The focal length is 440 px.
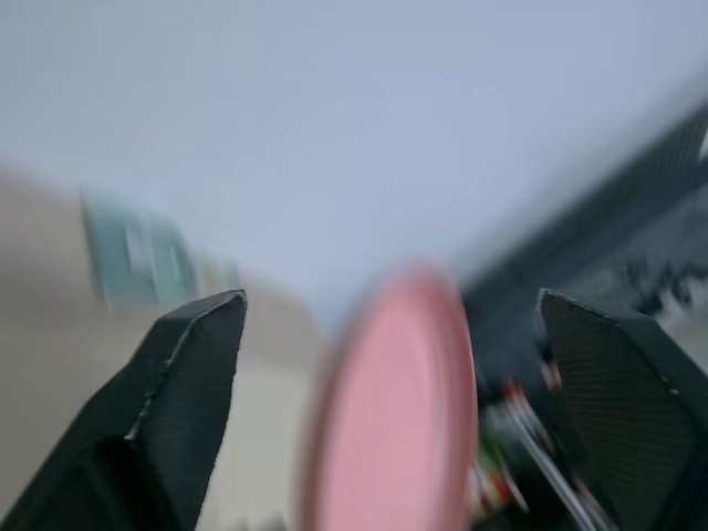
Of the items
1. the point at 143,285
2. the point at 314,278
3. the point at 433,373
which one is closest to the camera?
the point at 433,373

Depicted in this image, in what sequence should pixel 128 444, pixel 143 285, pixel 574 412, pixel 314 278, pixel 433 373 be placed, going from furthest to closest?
pixel 314 278 → pixel 143 285 → pixel 433 373 → pixel 574 412 → pixel 128 444

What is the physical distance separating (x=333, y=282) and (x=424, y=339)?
605mm

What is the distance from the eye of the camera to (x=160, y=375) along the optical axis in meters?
0.064

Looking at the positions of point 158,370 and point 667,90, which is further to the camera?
point 667,90

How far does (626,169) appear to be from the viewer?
0.954 metres

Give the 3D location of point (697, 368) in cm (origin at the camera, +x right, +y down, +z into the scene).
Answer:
(5.4, 1.6, 6.8)

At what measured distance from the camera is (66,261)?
43.8 cm

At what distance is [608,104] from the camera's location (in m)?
0.841

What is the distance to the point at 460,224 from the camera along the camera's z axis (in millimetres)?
912

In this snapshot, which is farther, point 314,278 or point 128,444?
point 314,278

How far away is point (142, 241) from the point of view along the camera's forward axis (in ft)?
1.753

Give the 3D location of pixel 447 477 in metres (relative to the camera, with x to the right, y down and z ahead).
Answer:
(0.057, 0.129, 0.266)

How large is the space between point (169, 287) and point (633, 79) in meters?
0.896

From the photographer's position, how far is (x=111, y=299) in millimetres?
453

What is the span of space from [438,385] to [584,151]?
83.8 cm

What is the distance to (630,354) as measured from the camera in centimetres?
7.0

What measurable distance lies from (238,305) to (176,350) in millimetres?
31

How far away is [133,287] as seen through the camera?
48.1 cm

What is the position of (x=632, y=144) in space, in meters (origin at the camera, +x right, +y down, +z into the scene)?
(0.599, -0.266, 0.928)

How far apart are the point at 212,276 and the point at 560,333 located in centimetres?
56.8

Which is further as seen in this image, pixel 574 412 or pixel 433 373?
pixel 433 373
